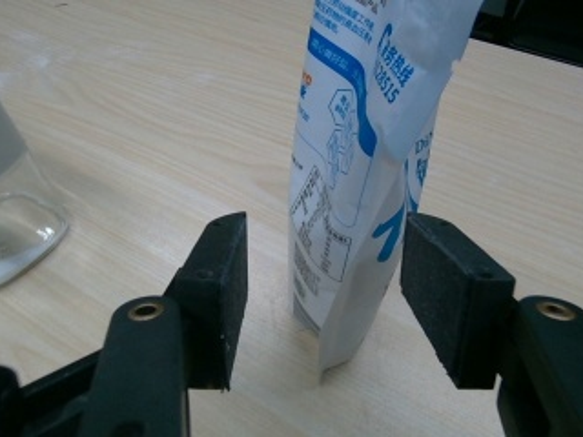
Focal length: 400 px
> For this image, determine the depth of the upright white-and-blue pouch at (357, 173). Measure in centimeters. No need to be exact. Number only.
11
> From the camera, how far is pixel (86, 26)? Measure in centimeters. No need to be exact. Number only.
46
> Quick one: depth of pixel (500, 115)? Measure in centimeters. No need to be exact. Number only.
38
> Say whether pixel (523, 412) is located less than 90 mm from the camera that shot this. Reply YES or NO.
YES
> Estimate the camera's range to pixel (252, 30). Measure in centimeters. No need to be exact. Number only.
47
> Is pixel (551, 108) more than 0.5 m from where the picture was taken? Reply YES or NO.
NO
